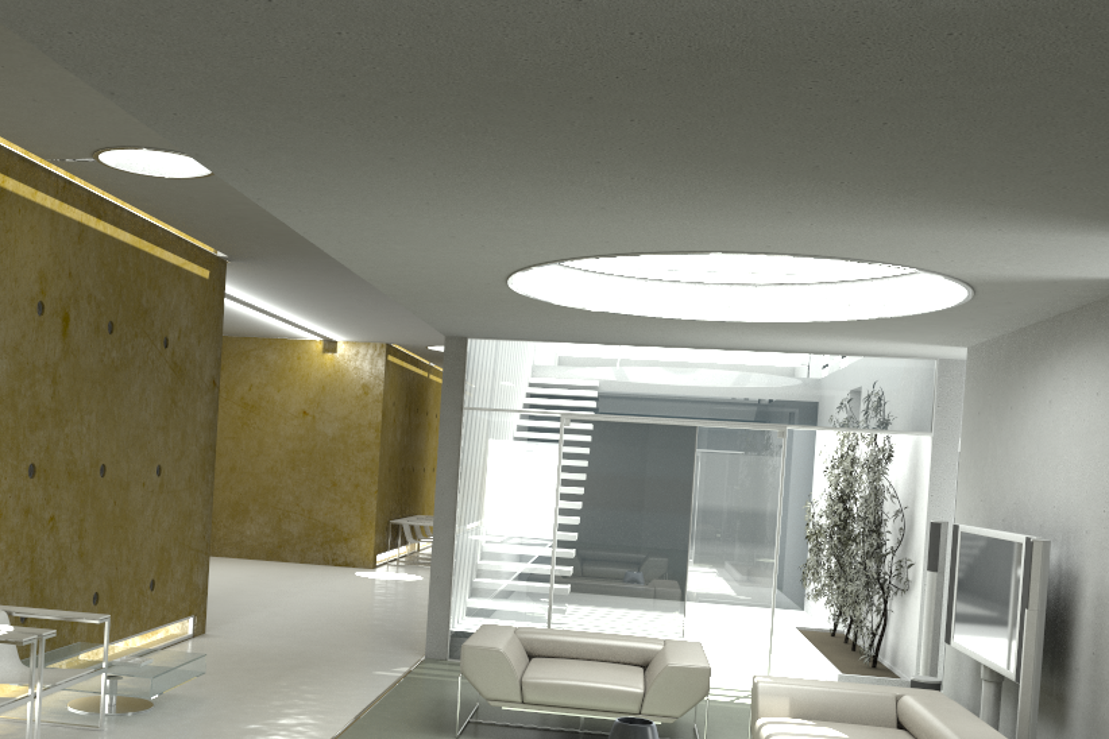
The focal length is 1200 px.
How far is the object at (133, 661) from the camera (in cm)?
736.6
